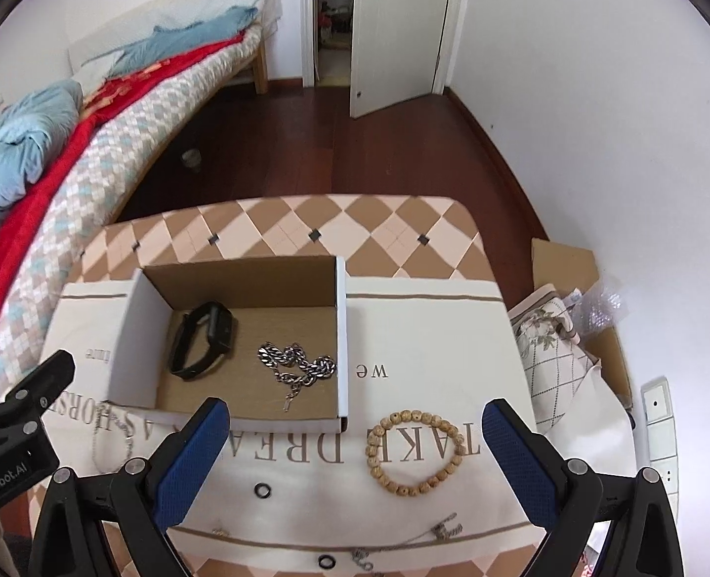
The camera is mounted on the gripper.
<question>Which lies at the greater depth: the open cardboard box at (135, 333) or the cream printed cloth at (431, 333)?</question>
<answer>That would be the cream printed cloth.</answer>
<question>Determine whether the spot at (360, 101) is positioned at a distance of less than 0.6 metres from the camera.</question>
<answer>nope</answer>
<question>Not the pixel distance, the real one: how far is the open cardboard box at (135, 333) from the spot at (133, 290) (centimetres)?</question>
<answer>Looks like 3.7 centimetres.</answer>
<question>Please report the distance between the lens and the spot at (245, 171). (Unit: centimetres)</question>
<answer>It's 115.7 centimetres away.</answer>
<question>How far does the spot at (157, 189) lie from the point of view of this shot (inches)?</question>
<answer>Maybe 43.7 inches.</answer>
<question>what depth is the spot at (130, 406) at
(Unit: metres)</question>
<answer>The camera is 0.157 metres from the spot at (130, 406).</answer>
